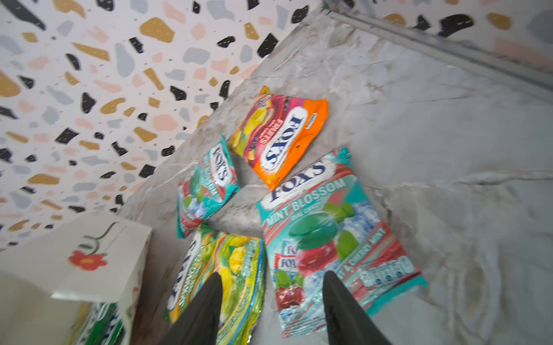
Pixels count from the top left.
In the frame, are the gripper jaws left or right of the bag located at (x=208, y=186)?
[A] right
[B] left
A
Relative to the bag located at (x=208, y=186), tell me if the packet located at (x=325, y=230) is right or left in the image.
[A] left
[B] right
B
If the bag located at (x=208, y=186) stays put, does the packet located at (x=325, y=230) need a nudge closer to the camera or farther from the camera to meet it?
[A] farther
[B] closer
A
